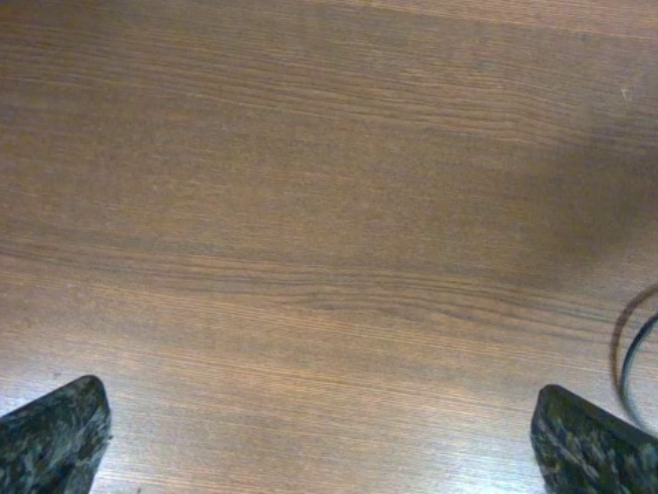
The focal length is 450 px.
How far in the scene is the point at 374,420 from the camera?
0.387 m

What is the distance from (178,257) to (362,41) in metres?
0.255

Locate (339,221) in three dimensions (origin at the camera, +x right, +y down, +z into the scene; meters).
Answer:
(0.009, -0.022, 0.395)

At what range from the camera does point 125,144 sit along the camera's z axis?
40.3 cm

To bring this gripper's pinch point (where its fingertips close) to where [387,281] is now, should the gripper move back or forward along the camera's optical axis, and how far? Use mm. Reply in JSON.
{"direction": "forward", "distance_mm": 296}

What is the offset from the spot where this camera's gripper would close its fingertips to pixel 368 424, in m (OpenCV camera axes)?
(0.035, 0.121, 0.292)

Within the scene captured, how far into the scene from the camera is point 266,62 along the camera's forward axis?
40.3cm

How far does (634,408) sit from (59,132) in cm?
56.8

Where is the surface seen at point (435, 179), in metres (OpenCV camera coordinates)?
(0.094, -0.060, 0.395)

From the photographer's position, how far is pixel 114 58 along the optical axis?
407 mm

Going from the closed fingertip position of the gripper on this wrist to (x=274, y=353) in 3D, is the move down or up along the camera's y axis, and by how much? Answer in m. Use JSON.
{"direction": "down", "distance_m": 0.059}

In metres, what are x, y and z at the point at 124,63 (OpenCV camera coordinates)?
(-0.188, -0.168, 0.407)

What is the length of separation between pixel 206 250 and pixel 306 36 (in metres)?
0.214

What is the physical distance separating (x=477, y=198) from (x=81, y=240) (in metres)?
0.356

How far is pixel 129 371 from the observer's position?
393mm

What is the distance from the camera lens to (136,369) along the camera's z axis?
39.3 cm

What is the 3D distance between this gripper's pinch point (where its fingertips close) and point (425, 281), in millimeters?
308

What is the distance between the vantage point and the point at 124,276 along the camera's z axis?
1.303ft

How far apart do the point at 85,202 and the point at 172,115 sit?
110 millimetres

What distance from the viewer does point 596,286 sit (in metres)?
0.387

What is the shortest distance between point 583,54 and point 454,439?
36.1cm

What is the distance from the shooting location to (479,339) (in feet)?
1.271
